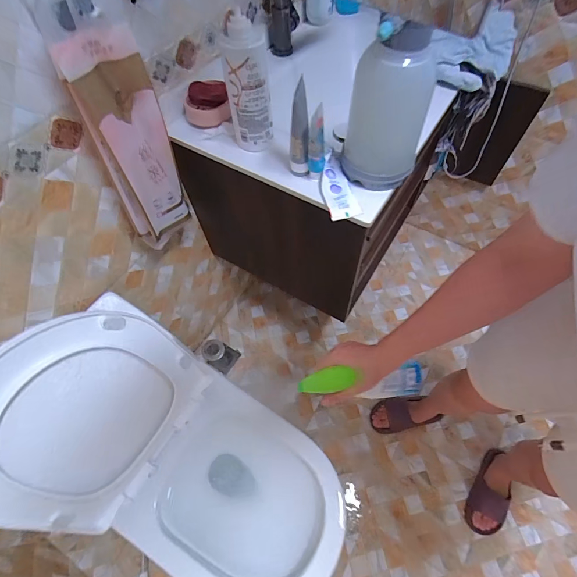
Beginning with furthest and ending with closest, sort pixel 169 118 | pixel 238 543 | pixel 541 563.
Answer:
pixel 541 563 → pixel 238 543 → pixel 169 118

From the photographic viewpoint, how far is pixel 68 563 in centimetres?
100.0

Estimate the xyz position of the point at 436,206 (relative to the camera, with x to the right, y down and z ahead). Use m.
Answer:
(0.637, -0.352, 1.381)

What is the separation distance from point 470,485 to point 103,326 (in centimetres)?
117.1

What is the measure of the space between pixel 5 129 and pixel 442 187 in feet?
4.355

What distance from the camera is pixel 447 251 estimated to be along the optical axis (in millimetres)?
1457

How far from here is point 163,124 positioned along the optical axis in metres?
0.660

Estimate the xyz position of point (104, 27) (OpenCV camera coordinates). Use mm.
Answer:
(-278, -400, 523)

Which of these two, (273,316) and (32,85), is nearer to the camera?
(32,85)

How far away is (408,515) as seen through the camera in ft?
3.377

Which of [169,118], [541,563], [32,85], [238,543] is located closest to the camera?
[32,85]

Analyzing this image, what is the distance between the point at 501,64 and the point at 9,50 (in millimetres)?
917

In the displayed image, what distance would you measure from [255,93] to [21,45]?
12.54 inches

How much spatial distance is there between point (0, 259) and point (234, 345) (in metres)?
0.833

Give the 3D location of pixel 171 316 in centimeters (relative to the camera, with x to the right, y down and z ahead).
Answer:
(-36.5, 8.5, 107.2)

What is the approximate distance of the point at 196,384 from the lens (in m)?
0.786

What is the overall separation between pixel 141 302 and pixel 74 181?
390 millimetres

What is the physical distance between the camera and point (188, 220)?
2.626 ft

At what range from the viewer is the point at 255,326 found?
1.379m

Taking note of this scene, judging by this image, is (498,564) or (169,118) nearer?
(169,118)

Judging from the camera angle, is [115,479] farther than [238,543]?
No

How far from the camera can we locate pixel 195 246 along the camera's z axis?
1.031 metres

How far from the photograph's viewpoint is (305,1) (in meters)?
0.803
